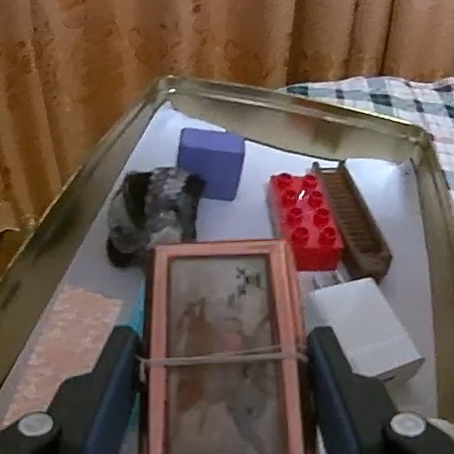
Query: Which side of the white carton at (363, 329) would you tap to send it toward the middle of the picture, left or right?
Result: right
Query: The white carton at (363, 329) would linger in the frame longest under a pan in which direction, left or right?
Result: right
